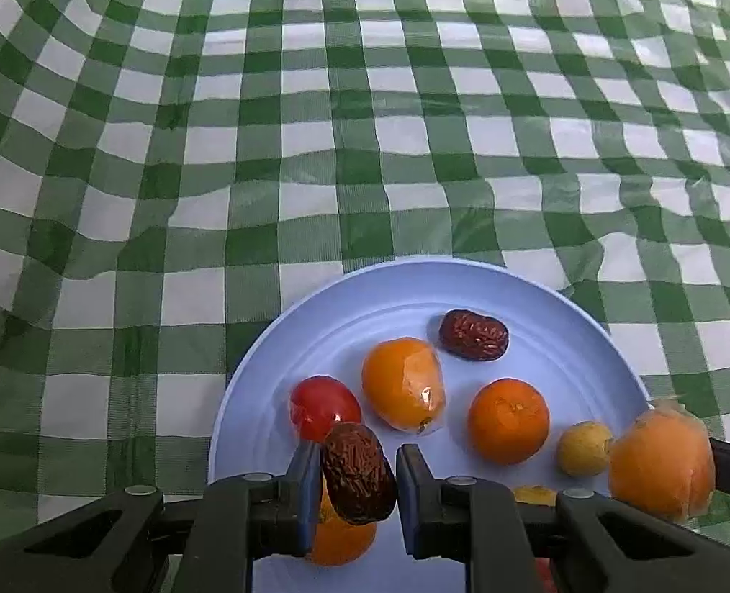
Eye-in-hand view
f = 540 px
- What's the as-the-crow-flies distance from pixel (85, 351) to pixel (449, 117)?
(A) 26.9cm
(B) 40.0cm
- A
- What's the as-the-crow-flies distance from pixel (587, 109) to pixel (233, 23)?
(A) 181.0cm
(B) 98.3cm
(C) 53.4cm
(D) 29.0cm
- D
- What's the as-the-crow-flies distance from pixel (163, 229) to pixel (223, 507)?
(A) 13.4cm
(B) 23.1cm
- B
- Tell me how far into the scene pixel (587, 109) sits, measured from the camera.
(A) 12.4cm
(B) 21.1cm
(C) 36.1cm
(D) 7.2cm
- C
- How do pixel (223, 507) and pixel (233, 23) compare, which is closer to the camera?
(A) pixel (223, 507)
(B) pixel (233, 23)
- A
